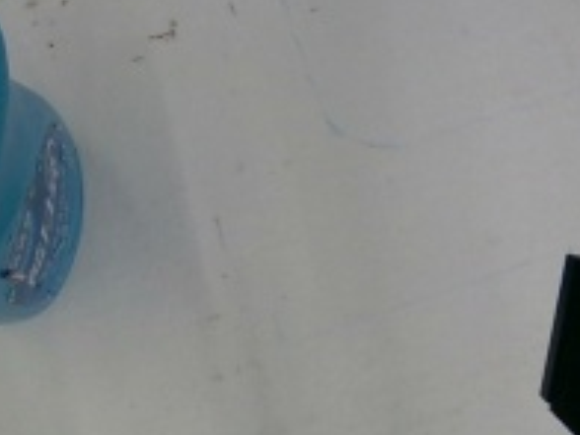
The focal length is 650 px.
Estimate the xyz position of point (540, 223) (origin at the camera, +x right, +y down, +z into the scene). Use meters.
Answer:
(0.118, 0.003, 0.334)

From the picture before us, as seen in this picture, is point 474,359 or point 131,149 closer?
point 131,149

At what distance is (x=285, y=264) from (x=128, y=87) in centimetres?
11.1

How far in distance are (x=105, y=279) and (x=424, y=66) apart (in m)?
0.184

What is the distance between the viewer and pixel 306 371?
0.303m

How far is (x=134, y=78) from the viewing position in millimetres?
298

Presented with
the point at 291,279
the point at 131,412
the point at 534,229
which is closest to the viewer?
the point at 131,412

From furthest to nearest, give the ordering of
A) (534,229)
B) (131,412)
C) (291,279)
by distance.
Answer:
(534,229)
(291,279)
(131,412)

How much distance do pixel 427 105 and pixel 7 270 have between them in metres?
0.222

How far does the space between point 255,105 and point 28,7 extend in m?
0.117

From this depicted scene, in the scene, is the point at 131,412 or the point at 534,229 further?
the point at 534,229

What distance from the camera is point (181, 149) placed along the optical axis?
30.0 cm

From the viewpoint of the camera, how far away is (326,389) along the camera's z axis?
304 mm

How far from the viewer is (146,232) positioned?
0.292 m

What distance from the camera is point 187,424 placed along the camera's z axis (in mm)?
289

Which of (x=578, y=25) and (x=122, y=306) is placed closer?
(x=122, y=306)

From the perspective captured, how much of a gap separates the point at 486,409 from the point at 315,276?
4.07 inches

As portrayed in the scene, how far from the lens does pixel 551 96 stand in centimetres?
34.1

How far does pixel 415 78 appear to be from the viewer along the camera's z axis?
32.7 cm

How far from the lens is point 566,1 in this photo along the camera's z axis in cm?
34.6

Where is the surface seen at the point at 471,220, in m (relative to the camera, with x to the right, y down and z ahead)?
(0.085, 0.002, 0.327)

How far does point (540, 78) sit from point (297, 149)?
0.125m

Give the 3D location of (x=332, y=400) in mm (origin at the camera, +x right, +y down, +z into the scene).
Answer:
(19, 86, 304)
